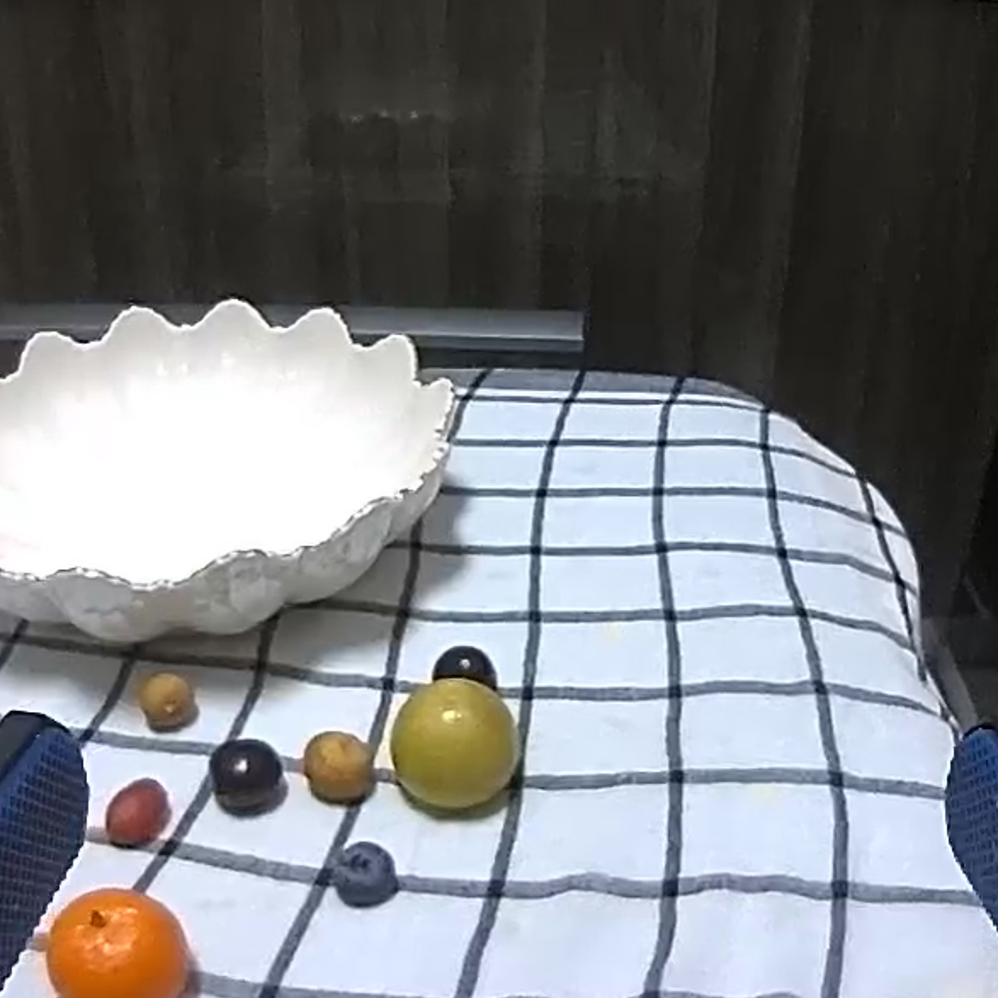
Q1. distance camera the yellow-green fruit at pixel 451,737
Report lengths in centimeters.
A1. 36.0 centimeters

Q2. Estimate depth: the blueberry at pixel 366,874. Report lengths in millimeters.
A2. 328 millimeters

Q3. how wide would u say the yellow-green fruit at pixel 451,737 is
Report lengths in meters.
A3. 0.046 meters

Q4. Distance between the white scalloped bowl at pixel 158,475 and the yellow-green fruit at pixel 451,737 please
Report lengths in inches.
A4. 11.4 inches

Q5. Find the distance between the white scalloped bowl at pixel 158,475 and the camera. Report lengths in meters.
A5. 0.572 meters

